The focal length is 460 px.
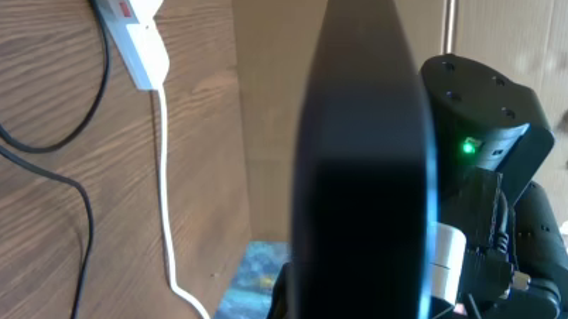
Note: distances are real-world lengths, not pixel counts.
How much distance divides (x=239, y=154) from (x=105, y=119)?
498 millimetres

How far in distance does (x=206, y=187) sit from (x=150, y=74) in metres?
0.296

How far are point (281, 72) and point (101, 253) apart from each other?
57.0 cm

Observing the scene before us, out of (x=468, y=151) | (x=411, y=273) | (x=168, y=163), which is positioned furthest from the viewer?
(x=168, y=163)

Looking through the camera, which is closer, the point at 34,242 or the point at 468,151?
the point at 468,151

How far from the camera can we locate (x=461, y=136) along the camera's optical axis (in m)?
0.195

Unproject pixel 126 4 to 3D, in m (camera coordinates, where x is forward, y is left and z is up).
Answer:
(0.474, 0.157, 0.156)

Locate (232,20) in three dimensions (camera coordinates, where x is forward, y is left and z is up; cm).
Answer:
(93.3, 10.2, 28.1)

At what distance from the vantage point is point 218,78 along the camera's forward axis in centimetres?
86.6

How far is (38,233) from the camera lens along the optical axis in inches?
16.74

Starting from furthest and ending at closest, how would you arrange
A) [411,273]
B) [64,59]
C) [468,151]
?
[64,59], [468,151], [411,273]

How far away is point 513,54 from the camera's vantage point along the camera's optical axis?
861mm

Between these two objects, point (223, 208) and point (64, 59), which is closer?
point (64, 59)

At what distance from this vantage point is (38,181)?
42.3 centimetres

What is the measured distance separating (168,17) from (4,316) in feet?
1.401

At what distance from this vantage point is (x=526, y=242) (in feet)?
0.811

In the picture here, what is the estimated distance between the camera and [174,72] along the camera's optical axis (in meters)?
0.684

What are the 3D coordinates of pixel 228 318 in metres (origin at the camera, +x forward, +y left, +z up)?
(1.237, 0.144, -0.418)

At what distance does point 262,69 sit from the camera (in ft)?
3.205

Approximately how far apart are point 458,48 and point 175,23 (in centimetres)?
53.9

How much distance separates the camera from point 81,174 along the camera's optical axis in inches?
18.87

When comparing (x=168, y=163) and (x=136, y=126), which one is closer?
(x=136, y=126)

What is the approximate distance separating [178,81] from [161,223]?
211mm
